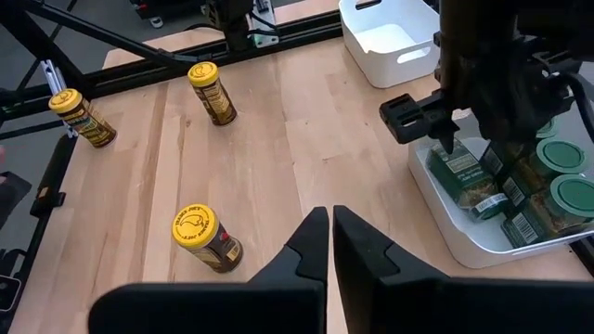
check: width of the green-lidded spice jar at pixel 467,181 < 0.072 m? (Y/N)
Y
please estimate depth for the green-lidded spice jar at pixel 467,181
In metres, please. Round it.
The depth is 0.36 m.
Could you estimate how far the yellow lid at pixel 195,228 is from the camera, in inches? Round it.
About 13 in from the camera.
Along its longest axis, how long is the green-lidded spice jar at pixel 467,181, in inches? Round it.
Estimated 4 in.
